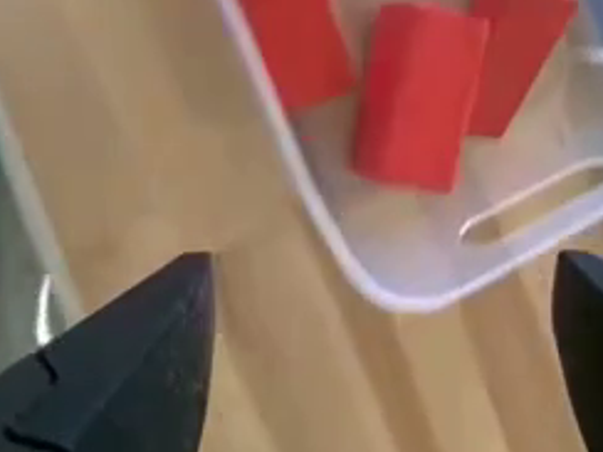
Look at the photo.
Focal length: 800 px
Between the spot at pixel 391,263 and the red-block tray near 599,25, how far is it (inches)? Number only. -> 4.8
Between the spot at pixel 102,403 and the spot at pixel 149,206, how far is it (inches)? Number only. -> 8.4
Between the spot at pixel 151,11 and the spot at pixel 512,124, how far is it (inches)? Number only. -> 5.7
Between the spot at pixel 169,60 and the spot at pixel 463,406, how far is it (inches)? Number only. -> 7.3
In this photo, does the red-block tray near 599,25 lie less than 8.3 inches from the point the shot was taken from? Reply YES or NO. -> NO
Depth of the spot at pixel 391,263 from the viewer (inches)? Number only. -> 12.3
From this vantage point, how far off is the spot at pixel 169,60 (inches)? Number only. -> 10.5
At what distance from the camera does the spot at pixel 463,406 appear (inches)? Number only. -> 13.3
